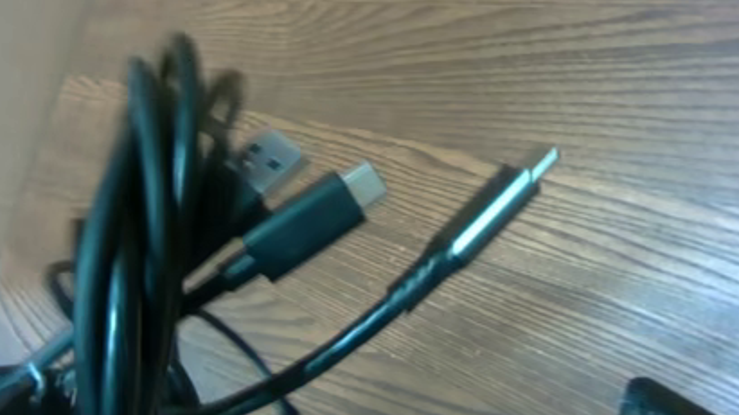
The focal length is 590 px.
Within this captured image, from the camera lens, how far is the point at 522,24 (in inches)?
17.36

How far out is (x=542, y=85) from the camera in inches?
16.50

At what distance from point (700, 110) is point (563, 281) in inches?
5.22

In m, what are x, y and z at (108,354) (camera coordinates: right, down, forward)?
(-0.043, 0.024, 0.094)

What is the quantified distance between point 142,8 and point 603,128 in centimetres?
66.5

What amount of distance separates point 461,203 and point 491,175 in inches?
1.21

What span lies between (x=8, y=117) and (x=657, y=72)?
87.8 cm

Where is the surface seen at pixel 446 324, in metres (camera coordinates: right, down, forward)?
(0.055, 0.083, 0.420)

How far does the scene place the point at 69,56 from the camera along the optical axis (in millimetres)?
903

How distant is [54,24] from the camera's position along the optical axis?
881 mm

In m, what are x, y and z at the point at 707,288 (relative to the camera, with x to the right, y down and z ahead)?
(0.190, 0.045, 0.332)

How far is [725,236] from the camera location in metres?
0.333

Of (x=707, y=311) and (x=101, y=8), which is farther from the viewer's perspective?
(x=101, y=8)

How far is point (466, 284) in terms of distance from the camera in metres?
0.418

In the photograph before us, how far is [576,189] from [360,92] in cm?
21.6

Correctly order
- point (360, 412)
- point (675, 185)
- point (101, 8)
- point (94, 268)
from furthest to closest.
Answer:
point (101, 8) → point (360, 412) → point (675, 185) → point (94, 268)

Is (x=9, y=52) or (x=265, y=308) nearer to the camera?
(x=265, y=308)

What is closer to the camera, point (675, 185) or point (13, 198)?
point (675, 185)

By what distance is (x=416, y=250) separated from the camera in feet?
1.475

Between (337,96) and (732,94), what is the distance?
312 millimetres

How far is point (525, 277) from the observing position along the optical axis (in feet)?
1.293

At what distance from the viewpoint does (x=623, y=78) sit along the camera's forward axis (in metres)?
0.387

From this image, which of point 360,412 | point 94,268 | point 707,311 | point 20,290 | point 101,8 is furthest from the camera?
point 101,8
